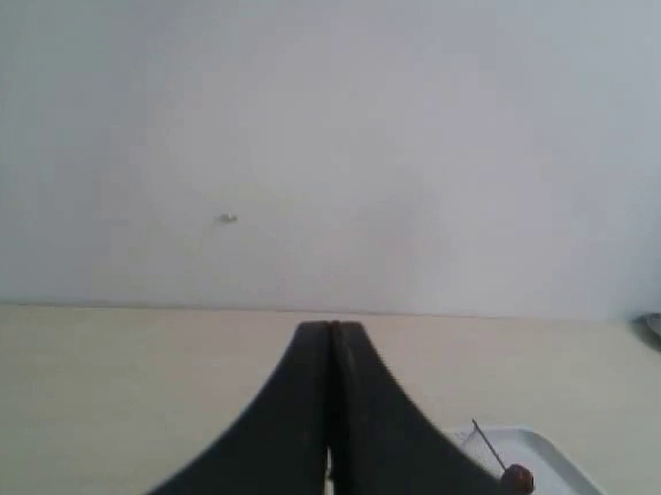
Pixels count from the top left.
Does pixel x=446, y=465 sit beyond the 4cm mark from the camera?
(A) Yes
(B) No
(A)

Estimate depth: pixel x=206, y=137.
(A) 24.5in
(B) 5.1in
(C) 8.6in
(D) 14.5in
(A)

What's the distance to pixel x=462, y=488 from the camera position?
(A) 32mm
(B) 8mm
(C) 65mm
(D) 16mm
(C)

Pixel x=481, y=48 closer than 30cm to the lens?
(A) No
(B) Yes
(A)

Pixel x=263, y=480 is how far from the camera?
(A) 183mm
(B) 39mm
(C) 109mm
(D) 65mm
(D)

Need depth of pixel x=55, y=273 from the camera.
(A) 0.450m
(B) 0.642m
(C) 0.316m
(B)

